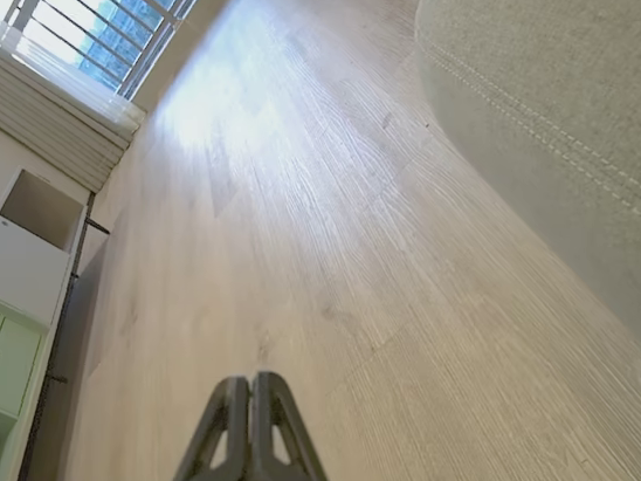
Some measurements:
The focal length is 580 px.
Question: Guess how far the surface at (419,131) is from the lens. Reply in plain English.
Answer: The range from the camera to the surface at (419,131) is 1.07 metres.

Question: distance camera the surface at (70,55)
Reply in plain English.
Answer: In this image, the depth of the surface at (70,55) is roughly 3.40 metres.

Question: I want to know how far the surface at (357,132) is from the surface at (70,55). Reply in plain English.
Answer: A string stretched from the surface at (357,132) to the surface at (70,55) would measure 2.79 metres.

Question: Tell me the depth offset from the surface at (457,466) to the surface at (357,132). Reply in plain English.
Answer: With the surface at (457,466) set to zero depth, the surface at (357,132) sits at 0.61 metres.

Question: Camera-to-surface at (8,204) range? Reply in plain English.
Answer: The camera sees the surface at (8,204) at a depth of 2.27 metres.

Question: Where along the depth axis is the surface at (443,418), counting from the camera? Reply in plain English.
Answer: From the viewpoint of this photo, the surface at (443,418) is 0.69 metres away.

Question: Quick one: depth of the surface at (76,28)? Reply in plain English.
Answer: The camera's distance to the surface at (76,28) comes out to 3.35 metres.

